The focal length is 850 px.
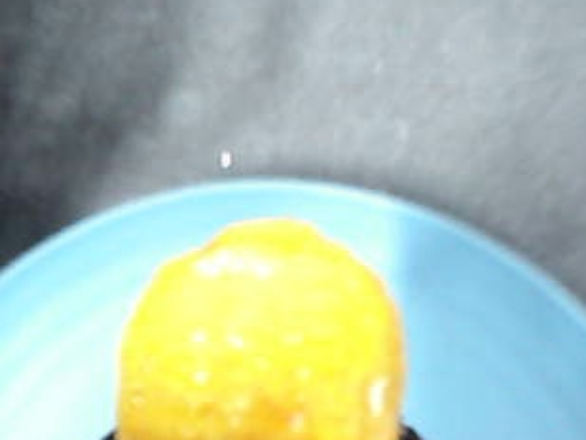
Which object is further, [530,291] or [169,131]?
[169,131]

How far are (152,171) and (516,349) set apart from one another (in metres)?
0.110

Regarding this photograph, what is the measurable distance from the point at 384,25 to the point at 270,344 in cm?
17.4

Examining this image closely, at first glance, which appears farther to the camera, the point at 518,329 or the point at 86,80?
the point at 86,80

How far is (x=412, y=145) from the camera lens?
0.778 ft

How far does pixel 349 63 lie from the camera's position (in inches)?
9.77

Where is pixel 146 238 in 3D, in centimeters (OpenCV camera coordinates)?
(-3.7, 0.5, 21.6)

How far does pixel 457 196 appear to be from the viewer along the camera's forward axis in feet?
0.756

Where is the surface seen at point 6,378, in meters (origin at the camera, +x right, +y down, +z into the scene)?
(-0.073, 0.040, 0.214)

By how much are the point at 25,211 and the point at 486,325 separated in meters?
0.132

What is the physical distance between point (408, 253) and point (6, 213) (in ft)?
0.381

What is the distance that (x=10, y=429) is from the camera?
8.41 inches

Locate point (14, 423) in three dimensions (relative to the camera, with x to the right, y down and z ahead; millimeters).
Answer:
(-71, 52, 214)

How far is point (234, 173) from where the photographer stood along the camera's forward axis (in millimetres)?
240

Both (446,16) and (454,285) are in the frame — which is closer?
(454,285)

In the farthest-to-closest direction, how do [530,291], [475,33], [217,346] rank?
[475,33] > [530,291] > [217,346]

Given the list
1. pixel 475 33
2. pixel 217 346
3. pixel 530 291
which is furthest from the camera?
pixel 475 33

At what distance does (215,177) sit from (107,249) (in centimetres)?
4.1

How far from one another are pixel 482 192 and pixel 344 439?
0.145 m

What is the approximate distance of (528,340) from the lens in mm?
203

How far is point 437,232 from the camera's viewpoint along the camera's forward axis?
20.5cm

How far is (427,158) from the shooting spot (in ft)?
0.772

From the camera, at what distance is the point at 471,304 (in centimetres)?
20.8
